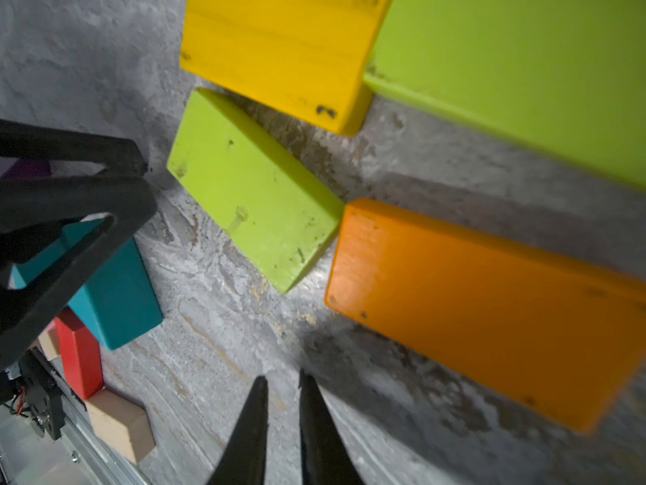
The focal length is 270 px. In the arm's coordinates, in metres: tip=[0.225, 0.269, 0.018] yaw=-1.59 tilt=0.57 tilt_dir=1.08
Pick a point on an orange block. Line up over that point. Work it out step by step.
Orange block: pixel (498, 311)
Where the gripper would land: (302, 372)
Offset right in the picture ≈ 0.052 m
Offset up in the picture ≈ 0.044 m
Picture right, in the arm's axes = (cos(yaw), sin(yaw)) = (cos(-1.59), sin(-1.59)) = (-0.019, -1.000)
Picture up, in the arm's axes = (-sin(yaw), cos(yaw)) = (1.000, -0.019)
Move = offset right × picture right + offset up × picture up = 0.052 × (-0.019, -1.000) + 0.044 × (1.000, -0.019) = (0.043, -0.053) m
Target = tip + move = (0.225, 0.269) + (0.043, -0.053) = (0.268, 0.216) m
Distance to move = √(0.043² + (-0.053)²) = 0.068 m
Already lined up (within 0.02 m)? 0.068 ≥ 0.02, so no
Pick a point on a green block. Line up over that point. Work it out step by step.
Green block: pixel (250, 188)
Where the gripper would land: (302, 372)
Offset right in the picture ≈ -0.010 m
Offset up in the picture ≈ 0.066 m
Picture right, in the arm's axes = (cos(yaw), sin(yaw)) = (cos(-1.59), sin(-1.59)) = (-0.019, -1.000)
Picture up, in the arm's axes = (-sin(yaw), cos(yaw)) = (1.000, -0.019)
Move = offset right × picture right + offset up × picture up = -0.010 × (-0.019, -1.000) + 0.066 × (1.000, -0.019) = (0.066, 0.009) m
Target = tip + move = (0.225, 0.269) + (0.066, 0.009) = (0.291, 0.278) m
Distance to move = √(0.066² + 0.009²) = 0.067 m
Already lined up (within 0.02 m)? 0.067 ≥ 0.02, so no
